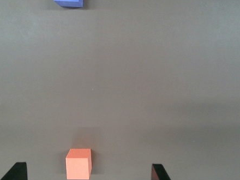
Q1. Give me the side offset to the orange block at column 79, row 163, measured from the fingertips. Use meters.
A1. 0.054 m to the left.

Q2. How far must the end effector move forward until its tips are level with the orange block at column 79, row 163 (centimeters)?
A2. Roughly 37.7 cm.

